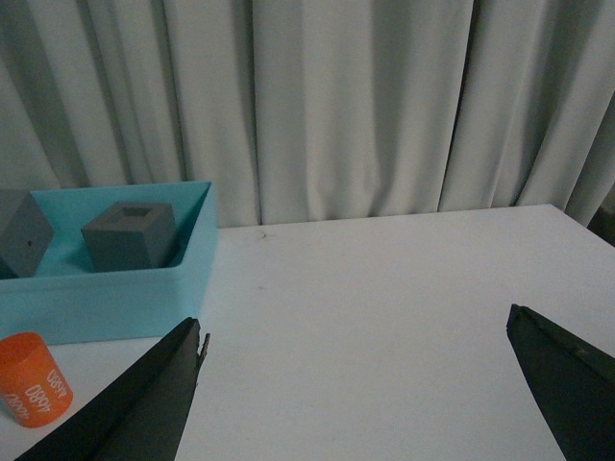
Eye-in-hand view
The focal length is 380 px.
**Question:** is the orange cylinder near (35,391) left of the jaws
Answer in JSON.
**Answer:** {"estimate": true}

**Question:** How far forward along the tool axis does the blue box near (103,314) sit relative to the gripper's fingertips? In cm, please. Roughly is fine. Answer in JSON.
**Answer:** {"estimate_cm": 25}

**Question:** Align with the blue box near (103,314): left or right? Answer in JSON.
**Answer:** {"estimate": "left"}

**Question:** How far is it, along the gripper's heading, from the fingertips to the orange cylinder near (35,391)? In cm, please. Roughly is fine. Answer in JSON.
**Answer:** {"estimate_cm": 15}

